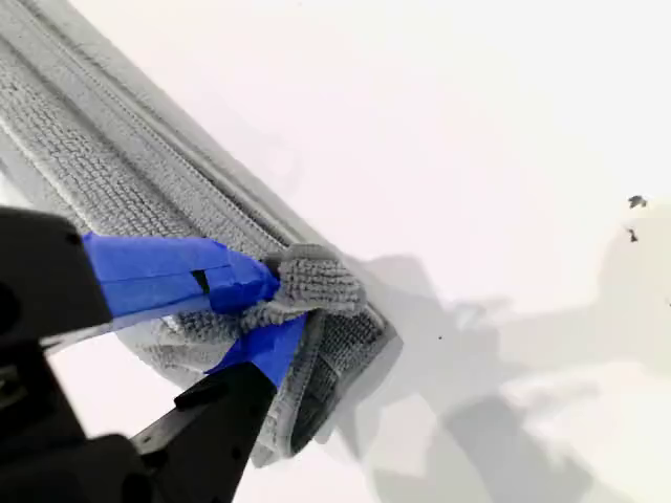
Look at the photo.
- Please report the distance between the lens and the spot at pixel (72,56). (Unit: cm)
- Estimated at 17.3 cm.
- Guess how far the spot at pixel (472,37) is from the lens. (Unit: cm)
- The spot at pixel (472,37) sits about 12.5 cm away.
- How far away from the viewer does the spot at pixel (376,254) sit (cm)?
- Depth: 15.9 cm.
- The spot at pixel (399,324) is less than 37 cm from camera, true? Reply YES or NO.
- YES
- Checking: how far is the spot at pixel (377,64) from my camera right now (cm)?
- Looks like 13.5 cm.
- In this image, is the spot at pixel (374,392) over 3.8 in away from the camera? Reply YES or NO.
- YES
